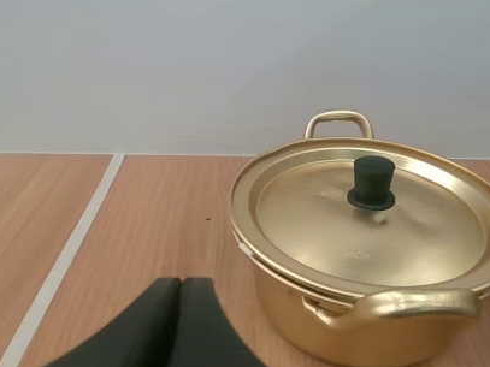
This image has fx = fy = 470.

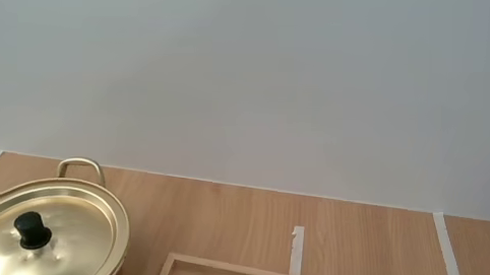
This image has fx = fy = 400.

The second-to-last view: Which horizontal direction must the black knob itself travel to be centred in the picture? left
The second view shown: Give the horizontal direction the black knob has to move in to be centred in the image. right
